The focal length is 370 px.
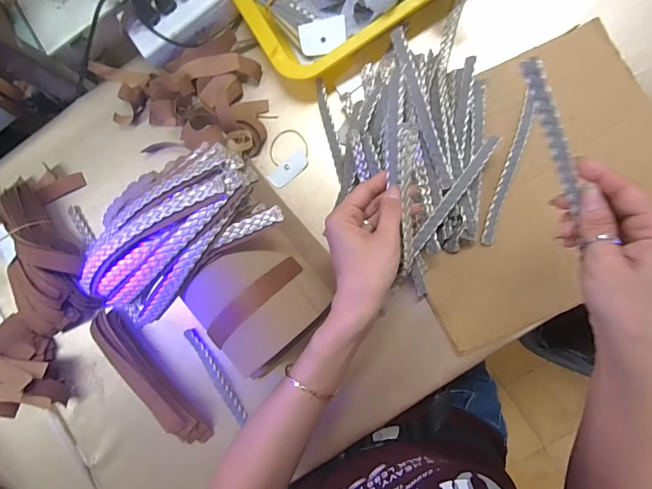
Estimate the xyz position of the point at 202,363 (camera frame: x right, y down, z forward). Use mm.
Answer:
(-144, 140, 434)

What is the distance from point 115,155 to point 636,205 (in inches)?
20.36

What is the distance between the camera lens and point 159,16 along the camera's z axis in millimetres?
416

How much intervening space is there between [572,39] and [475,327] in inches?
12.46

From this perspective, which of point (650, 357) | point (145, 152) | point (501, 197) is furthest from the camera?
point (145, 152)

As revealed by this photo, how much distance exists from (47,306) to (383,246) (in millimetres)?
385

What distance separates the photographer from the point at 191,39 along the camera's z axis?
0.43m

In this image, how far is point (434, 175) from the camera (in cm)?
36.8

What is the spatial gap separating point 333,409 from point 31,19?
573 millimetres

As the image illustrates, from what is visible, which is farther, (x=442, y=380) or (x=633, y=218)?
(x=442, y=380)

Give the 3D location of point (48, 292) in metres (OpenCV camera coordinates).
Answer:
(-0.309, 0.053, 0.413)

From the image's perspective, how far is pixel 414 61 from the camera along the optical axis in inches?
14.54

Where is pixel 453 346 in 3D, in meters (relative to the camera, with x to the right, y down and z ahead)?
(0.137, 0.110, 0.396)

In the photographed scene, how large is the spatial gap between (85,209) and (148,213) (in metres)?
0.22

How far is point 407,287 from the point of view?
0.41 meters

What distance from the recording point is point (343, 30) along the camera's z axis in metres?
0.41

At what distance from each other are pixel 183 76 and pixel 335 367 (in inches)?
13.79

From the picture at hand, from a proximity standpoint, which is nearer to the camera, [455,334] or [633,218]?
[633,218]

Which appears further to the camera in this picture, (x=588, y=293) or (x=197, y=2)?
(x=197, y=2)

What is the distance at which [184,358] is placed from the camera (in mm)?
435

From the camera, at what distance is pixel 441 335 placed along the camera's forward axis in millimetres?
401

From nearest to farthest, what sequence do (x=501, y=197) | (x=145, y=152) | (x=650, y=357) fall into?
(x=650, y=357)
(x=501, y=197)
(x=145, y=152)

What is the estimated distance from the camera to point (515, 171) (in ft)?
1.27
